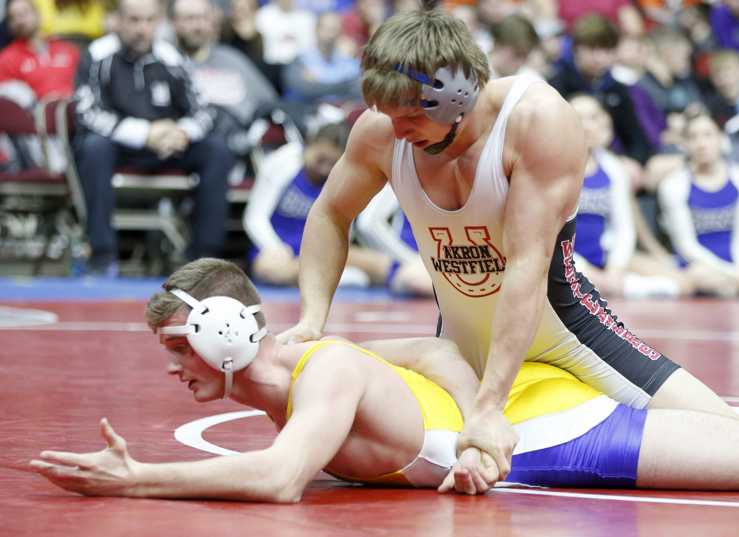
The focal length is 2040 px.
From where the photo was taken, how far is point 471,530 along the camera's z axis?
407 centimetres

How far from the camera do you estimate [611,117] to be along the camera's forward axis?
18328mm

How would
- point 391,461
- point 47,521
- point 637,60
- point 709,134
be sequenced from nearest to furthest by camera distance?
point 47,521
point 391,461
point 709,134
point 637,60

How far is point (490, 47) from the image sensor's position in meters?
19.7

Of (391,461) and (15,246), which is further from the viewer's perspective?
(15,246)

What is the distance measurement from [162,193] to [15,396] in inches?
395

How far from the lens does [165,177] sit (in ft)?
55.6

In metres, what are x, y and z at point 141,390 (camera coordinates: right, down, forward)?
(-0.86, 0.46, 7.65)

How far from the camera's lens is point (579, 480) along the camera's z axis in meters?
5.20

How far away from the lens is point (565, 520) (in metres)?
4.33

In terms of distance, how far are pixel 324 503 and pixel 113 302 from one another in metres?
9.54

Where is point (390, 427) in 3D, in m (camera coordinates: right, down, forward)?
(0.05, 0.38, 4.88)

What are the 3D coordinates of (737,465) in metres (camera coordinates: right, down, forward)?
(0.92, 0.49, 5.11)

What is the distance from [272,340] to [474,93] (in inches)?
30.9

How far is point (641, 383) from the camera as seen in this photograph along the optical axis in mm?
5676

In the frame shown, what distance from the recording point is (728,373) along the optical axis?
8562 millimetres

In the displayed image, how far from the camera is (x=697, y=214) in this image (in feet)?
56.9

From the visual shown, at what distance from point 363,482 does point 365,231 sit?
12.2m

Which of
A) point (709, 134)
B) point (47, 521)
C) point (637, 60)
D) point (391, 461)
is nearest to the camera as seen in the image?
point (47, 521)

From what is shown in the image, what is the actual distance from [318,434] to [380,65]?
0.93m

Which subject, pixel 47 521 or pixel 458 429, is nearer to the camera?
pixel 47 521

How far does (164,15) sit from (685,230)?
17.7ft
